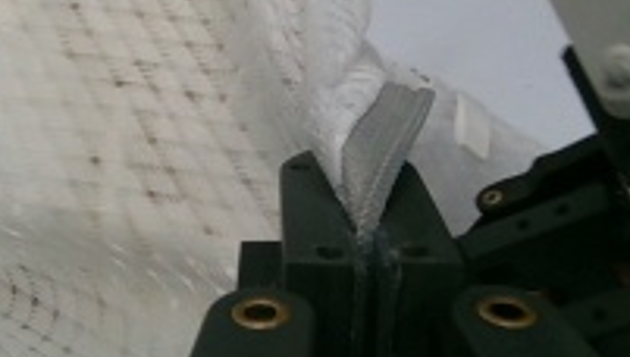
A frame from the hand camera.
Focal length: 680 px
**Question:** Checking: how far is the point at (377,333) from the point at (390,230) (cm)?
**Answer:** 1.3 cm

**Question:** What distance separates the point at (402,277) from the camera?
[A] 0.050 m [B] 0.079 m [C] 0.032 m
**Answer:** B

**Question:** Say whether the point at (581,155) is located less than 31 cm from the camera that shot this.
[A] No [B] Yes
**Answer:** B

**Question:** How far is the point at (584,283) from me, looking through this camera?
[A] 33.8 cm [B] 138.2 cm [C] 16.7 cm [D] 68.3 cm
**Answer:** C

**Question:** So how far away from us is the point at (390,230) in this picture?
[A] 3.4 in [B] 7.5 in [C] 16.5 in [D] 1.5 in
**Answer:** A

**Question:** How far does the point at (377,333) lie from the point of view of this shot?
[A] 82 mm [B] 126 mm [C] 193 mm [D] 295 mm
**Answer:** A

